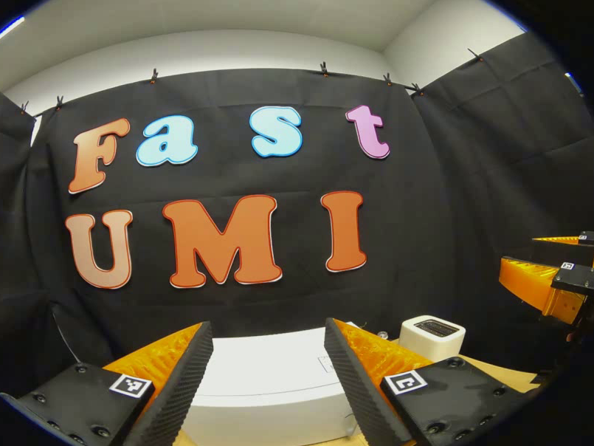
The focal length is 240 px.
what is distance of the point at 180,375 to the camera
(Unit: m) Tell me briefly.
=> Estimated at 0.075 m.
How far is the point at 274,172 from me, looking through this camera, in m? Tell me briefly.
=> 0.743 m from the camera.
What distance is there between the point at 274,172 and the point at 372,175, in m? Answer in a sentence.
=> My estimate is 0.370 m.
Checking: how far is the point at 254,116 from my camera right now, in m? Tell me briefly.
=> Close to 0.765 m.
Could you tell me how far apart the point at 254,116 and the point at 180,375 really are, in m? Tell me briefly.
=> approx 0.868 m
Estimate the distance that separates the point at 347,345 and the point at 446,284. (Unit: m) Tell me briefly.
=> 1.004 m
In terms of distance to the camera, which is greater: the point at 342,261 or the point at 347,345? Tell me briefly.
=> The point at 342,261, by depth.
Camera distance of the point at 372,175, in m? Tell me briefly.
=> 0.839 m, roughly.
